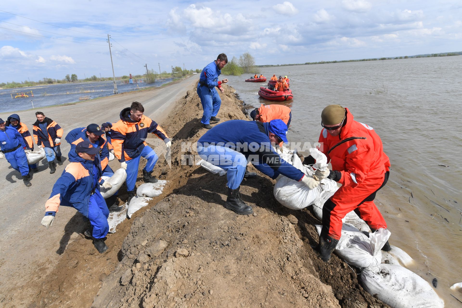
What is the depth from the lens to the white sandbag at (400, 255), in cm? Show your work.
Edge pixels: (390, 245), (411, 263)
Real size parallel to the image plane ≈ 37.0 cm
Apparent size = sqrt((411 - 390)^2 + (263 - 245)^2) = 28 px
Focal length ≈ 230 px
Distance = focal length * real size / apparent size = 230 * 37.0 / 28 = 303.9 cm
